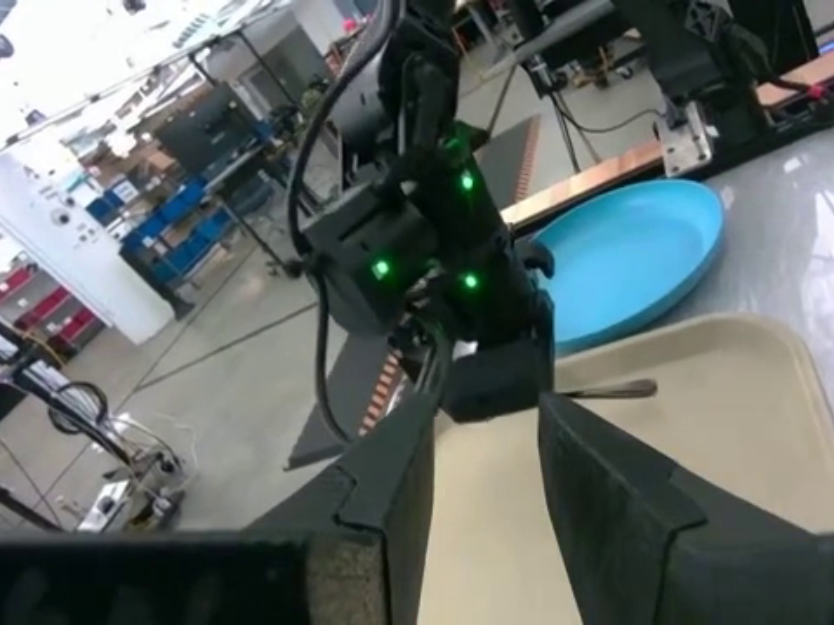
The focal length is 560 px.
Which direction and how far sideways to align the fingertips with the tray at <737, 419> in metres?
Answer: About 0.198 m right.
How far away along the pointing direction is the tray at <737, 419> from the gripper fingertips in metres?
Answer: 0.244 m along the approach axis.
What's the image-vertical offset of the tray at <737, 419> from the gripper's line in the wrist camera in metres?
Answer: Just 0.142 m down.
